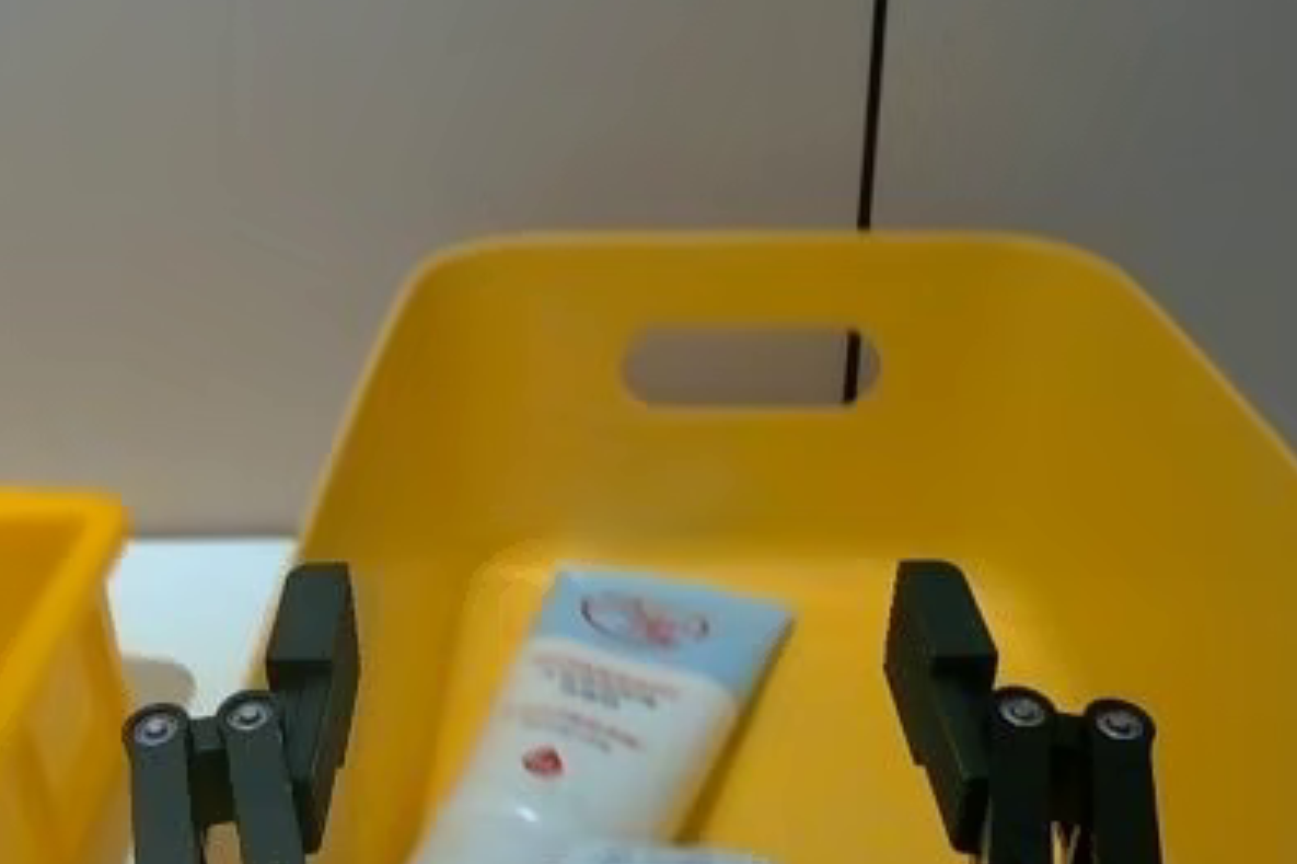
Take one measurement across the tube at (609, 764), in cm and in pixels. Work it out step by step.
True size ≈ 5.7 cm
Edge pixels: (494, 704), (695, 809)
Size in pixels = √((695 − 494)² + (809 − 704)²) = 227 px
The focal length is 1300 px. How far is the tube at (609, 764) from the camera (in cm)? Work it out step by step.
Distance = focal length × true size / size in pixels = 1300 × 5.7 / 227 = 32.6 cm
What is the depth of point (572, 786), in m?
0.292
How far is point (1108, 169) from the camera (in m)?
0.395
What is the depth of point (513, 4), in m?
0.375
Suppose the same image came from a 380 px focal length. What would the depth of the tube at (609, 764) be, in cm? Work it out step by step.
Distance = focal length × true size / size in pixels = 380 × 5.7 / 227 = 9.5 cm
